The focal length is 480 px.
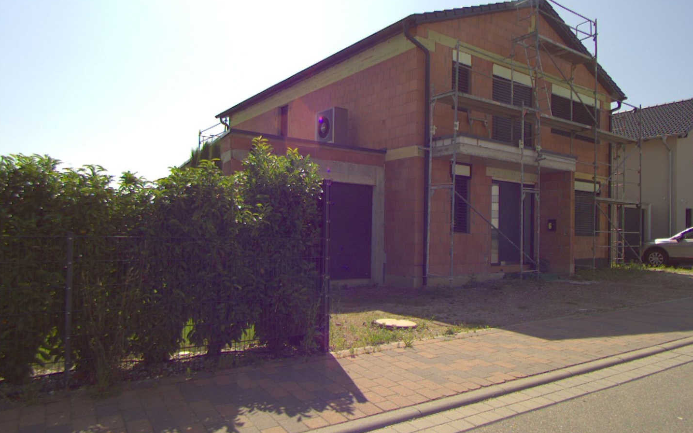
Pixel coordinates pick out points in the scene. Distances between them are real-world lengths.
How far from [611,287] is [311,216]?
869 cm

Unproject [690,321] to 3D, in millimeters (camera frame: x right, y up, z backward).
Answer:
(5151, -1520, -7218)

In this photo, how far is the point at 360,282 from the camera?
39.3ft

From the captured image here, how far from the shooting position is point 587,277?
12541mm

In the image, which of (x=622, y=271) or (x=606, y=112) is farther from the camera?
(x=606, y=112)

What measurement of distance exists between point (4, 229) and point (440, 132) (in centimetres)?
970

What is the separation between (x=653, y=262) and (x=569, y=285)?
25.9 feet

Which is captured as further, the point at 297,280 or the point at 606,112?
the point at 606,112

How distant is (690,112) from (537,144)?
11609 millimetres

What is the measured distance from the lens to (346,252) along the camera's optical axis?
1178cm

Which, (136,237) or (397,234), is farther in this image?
(397,234)

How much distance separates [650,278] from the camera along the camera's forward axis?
42.6ft

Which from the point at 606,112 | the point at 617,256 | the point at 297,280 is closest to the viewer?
the point at 297,280

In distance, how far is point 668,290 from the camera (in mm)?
10706

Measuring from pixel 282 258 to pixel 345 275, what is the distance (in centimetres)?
663

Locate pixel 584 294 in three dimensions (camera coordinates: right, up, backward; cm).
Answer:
(504, -158, -1018)

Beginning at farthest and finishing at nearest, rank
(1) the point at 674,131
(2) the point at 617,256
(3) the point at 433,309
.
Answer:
(1) the point at 674,131, (2) the point at 617,256, (3) the point at 433,309

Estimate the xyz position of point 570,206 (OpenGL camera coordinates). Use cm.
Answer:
(735, 30, -1577)

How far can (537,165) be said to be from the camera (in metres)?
13.8

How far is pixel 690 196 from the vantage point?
2167 centimetres

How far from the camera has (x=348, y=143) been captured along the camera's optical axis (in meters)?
11.5

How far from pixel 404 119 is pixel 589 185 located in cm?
844

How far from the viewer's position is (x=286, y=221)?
17.1ft
